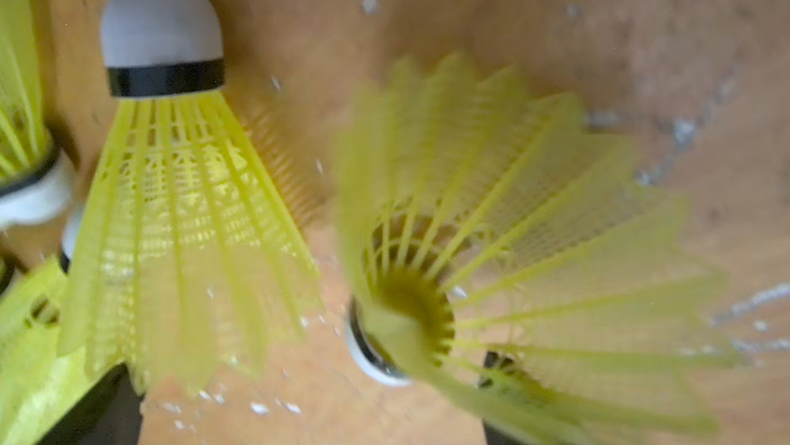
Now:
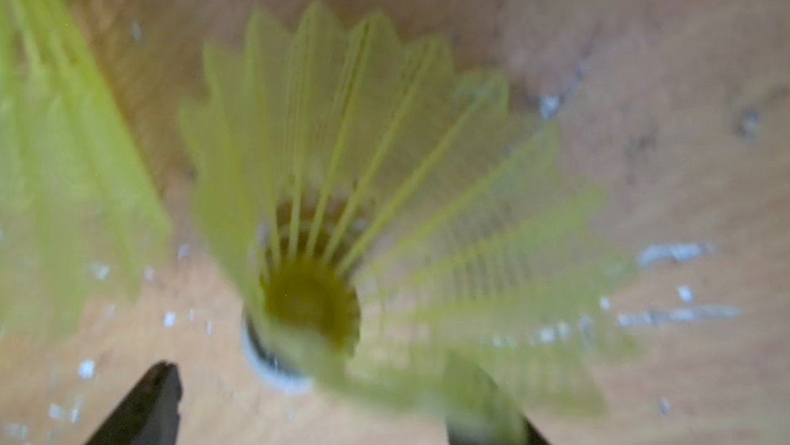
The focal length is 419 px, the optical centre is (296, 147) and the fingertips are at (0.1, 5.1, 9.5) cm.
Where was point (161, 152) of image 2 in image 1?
[294, 182]
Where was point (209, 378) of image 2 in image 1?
[336, 375]
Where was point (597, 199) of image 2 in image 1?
[745, 220]
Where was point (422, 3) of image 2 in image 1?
[543, 42]
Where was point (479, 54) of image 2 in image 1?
[604, 85]
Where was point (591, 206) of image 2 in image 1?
[736, 227]
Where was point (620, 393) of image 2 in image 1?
[783, 420]
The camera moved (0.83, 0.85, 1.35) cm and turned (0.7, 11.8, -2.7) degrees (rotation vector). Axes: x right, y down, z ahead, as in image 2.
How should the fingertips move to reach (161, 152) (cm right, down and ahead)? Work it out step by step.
Same point in image 1: (294, 182)
Lens distortion: small
With the camera's turn undone = (294, 182) rotated by (-0.7, -11.8, 2.7) degrees = (205, 186)
Parallax in x = 205 - 161 = 44 px
Pixels from centre = 205 - 296 = -91 px
Depth = (focal length * move right - pixels from centre * move ahead) / parallax = (419 * 0.83 - (-91) * 1.35) / 44 = (347.77 - (-122.85)) / 44 = 470.62 / 44 = 10.7 cm
Right of the camera = (x - centre x) * depth / focal length = (161 - 296) * 10.7 / 419 = -3.4 cm
Down from the camera = (y - centre y) * depth / focal length = (152 - 147) * 10.7 / 419 = 0.1 cm
From the fingertips = (right, down, depth) - fingertips = (-3.4, 0.1, 10.7) - (0.1, 5.1, 9.5) = (-3.5, -5.0, 1.2) cm
Between the fingers? no
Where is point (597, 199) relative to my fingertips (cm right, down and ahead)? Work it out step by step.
Same point in image 1: (745, 220)
Lens distortion: small
With the camera's turn undone = (745, 220) rotated by (-0.7, -11.8, 2.7) degrees = (589, 229)
Parallax in y = 229 - 199 = 30 px
Pixels from centre = 229 - 147 = 82 px
Depth = (focal length * move down - pixels from centre * move ahead) / parallax = (419 * 0.85 - 82 * 1.35) / 30 = (356.15 - 110.7) / 30 = 245.45 / 30 = 8.2 cm
Right of the camera = (x - centre x) * depth / focal length = (597 - 296) * 8.2 / 419 = 5.9 cm
Down from the camera = (y - centre y) * depth / focal length = (199 - 147) * 8.2 / 419 = 1.0 cm
From the fingertips = (right, down, depth) - fingertips = (5.9, 1.0, 8.2) - (0.1, 5.1, 9.5) = (5.8, -4.1, -1.3) cm
Between the fingers? no
